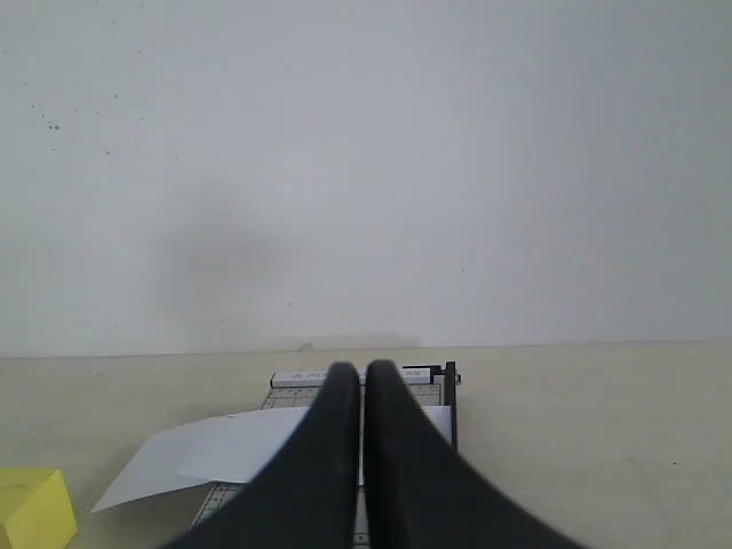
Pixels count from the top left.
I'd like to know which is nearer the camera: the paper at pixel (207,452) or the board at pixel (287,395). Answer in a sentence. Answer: The paper is closer.
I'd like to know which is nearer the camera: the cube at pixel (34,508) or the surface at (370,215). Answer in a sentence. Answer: The cube at pixel (34,508) is closer.
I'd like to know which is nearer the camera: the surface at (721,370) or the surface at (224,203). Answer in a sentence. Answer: The surface at (721,370) is closer.
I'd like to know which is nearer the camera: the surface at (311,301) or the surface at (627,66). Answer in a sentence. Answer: The surface at (627,66) is closer.
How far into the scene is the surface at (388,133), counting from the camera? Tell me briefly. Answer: 62.2 cm.
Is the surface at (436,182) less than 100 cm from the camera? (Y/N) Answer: Y
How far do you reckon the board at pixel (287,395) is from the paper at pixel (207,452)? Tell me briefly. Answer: Roughly 10.1 cm.
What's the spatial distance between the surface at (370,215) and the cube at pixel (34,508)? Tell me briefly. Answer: roughly 41.8 cm
